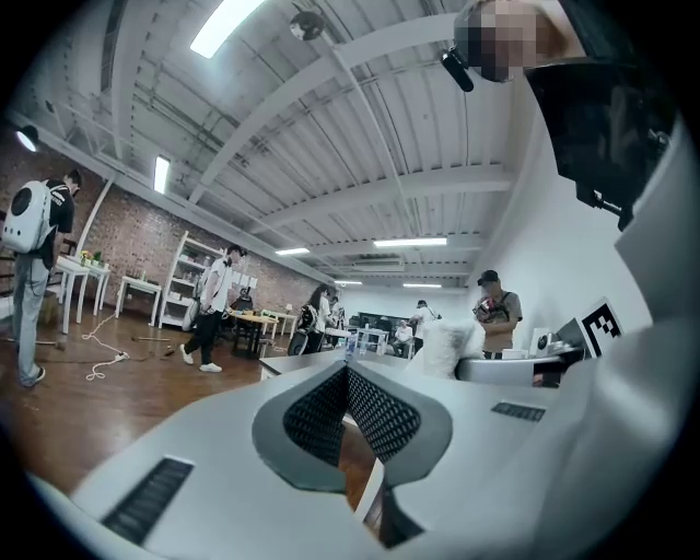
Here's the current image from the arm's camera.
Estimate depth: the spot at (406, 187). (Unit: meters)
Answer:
I'd say 1.898 m.
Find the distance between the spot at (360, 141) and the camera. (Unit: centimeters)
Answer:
Looks like 159.1 cm.
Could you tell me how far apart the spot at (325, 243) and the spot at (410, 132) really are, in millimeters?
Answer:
It comes to 3590 mm.
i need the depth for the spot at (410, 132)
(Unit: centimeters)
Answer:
It's about 138.8 cm away.
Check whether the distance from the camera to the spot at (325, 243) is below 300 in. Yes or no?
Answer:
yes
